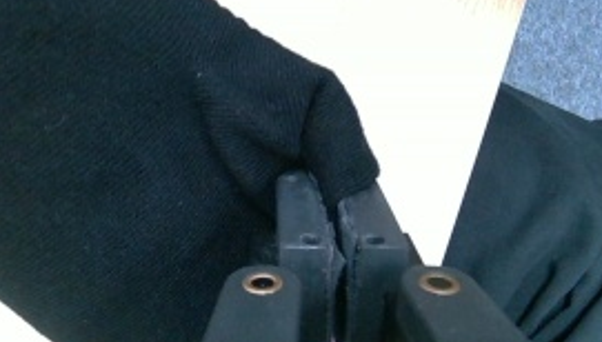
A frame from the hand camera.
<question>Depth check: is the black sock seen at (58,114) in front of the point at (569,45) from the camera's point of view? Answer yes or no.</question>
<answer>Yes.</answer>
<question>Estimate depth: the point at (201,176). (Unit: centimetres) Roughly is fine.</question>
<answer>10 cm.</answer>
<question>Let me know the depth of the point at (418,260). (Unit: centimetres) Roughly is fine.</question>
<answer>8 cm.</answer>
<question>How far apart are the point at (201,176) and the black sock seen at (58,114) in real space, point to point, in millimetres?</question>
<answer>30 mm.</answer>
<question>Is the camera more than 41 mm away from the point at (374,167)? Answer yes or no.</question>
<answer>Yes.</answer>
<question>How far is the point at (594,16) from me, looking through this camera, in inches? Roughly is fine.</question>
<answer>38 in.</answer>
